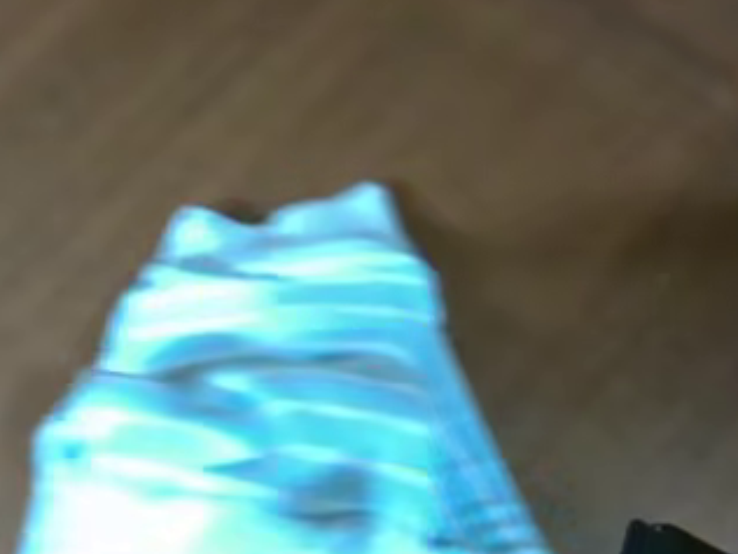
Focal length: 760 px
What is the true 3D distance from pixel <697, 351> to pixel <220, 22>? No need to be exact. Answer in a sentence. Answer: Between pixel <697, 351> and pixel <220, 22>, the distance is 18 cm.
Pixel <720, 92> to pixel <253, 127>, how far? No need to be exact. Tell me briefly. Answer: Straight-line distance, pixel <720, 92> to pixel <253, 127>: 14 cm.
Pixel <657, 206> — depth? No need to be exact. Answer in a sentence. Answer: In camera coordinates, pixel <657, 206> has a depth of 22 cm.
In this photo, does pixel <697, 351> lie less than 40 cm from the point the shot was taken from? Answer: yes
I'd like the distance from the camera to pixel <720, 92>. No need to be exact. Answer in a sentence. Answer: Pixel <720, 92> lies at roughly 23 cm from the camera.
What's the depth of pixel <220, 22> in this frame? No need to be exact. Answer in a sentence. Answer: Pixel <220, 22> lies at roughly 25 cm from the camera.
quick q: pixel <78, 108> under 60 cm from the cam? Answer: yes
